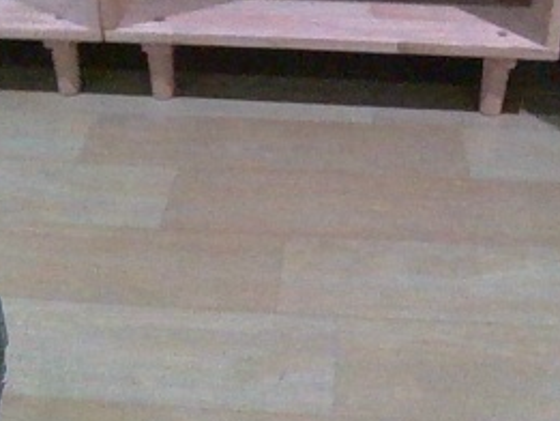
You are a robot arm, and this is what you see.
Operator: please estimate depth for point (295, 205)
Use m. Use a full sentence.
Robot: From where the picture was taken, point (295, 205) is about 0.986m away.
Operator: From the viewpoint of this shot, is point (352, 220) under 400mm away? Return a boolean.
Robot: False
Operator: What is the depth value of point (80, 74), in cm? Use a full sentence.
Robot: Point (80, 74) is at a depth of 121.3cm.
